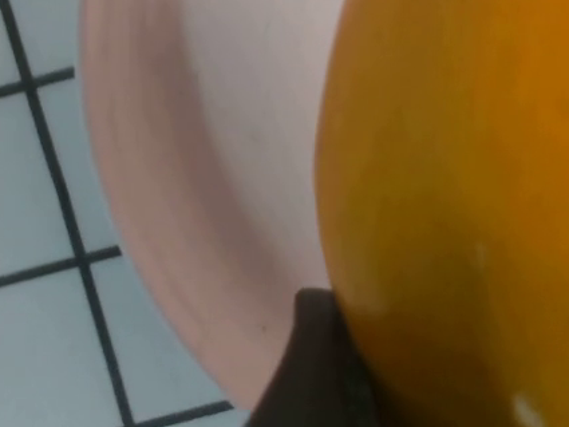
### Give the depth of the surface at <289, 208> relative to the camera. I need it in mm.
Approx. 178 mm

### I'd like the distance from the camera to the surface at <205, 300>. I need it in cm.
Approx. 17.2 cm

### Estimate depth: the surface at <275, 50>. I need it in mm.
Approx. 175 mm

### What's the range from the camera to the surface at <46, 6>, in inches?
Approx. 7.0 in

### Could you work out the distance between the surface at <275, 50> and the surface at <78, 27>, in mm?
Approx. 42 mm

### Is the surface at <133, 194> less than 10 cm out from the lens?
No

